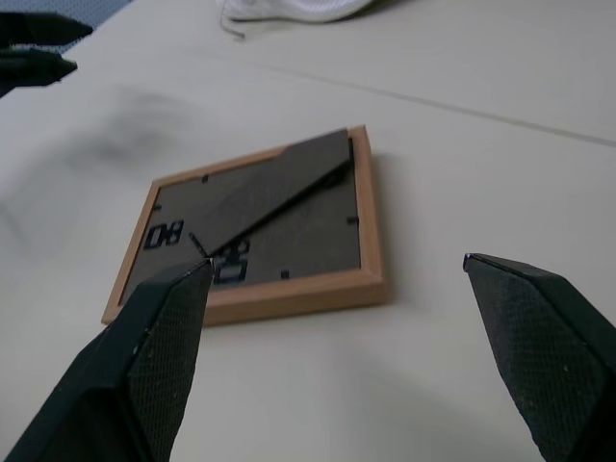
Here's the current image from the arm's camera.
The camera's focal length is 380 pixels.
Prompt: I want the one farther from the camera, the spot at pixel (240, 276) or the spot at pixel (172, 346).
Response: The spot at pixel (240, 276).

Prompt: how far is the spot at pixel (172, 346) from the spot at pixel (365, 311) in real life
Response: Approx. 11.9 cm.

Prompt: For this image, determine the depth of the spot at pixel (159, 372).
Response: Approx. 6.6 cm.

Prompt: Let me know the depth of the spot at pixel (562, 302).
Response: Approx. 6.8 cm.

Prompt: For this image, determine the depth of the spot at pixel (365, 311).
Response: Approx. 17.7 cm.

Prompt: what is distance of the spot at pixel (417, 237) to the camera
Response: Approx. 19.3 cm.

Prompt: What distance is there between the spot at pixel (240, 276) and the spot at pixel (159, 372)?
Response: Approx. 12.3 cm.

